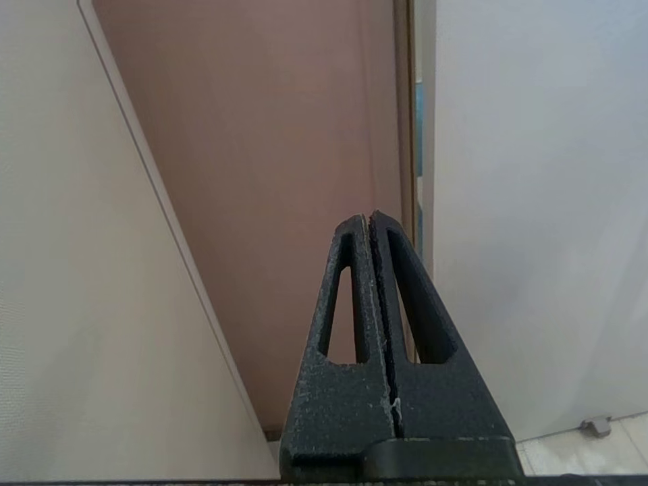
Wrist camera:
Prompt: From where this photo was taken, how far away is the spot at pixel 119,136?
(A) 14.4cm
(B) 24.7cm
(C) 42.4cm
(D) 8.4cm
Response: C

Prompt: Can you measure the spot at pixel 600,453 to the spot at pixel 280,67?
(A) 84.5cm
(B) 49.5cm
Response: A

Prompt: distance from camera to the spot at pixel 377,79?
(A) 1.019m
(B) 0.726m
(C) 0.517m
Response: C

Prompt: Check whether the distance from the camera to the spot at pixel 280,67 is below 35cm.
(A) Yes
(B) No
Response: B

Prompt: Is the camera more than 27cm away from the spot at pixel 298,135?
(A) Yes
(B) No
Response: A

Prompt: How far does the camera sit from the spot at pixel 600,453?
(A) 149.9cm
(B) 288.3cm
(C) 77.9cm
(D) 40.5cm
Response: C

